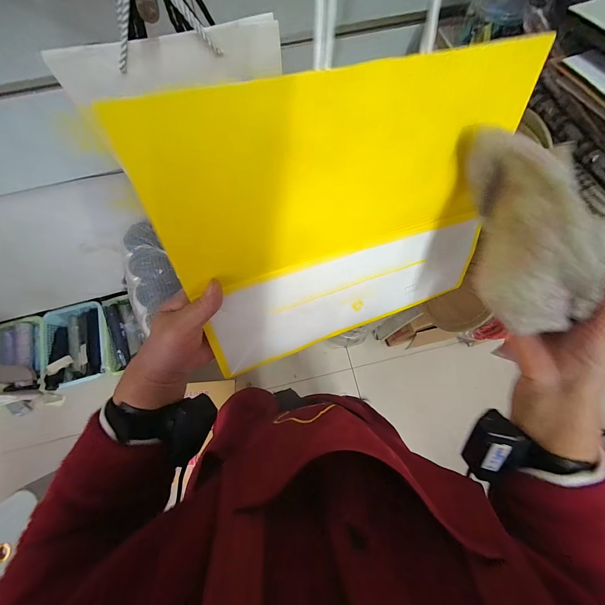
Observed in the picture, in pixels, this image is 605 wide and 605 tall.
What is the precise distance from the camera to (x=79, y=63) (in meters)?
0.27

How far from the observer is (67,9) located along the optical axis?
445 millimetres

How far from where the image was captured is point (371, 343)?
130.4 cm

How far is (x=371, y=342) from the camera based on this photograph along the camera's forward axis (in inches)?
51.28

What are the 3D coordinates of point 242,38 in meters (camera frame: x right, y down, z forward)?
(-0.060, -0.261, 0.282)

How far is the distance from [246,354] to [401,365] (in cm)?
124.9

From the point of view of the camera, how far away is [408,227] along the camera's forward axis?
0.29 meters

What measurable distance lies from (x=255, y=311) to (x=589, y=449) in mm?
313

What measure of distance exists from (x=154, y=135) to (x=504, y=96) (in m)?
0.27

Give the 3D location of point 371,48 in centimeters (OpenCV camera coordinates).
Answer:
(14.2, -52.0, 58.6)

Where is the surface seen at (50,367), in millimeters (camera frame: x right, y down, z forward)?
(-1047, 271, 1186)

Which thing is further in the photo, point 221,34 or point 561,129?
point 561,129

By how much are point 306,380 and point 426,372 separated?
0.57 meters

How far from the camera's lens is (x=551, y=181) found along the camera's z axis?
20.4 centimetres

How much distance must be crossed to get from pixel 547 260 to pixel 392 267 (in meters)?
0.13

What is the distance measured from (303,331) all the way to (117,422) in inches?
7.63

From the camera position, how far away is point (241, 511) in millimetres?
185

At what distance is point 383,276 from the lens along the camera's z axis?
31.6cm

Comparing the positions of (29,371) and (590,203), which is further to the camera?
(29,371)

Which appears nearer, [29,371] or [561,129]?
[561,129]

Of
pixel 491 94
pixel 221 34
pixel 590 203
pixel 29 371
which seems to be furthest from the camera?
pixel 29 371

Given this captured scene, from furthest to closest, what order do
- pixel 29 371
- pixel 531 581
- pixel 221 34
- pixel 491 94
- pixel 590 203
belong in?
1. pixel 29 371
2. pixel 590 203
3. pixel 221 34
4. pixel 491 94
5. pixel 531 581

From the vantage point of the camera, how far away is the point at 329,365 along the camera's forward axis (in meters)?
1.32
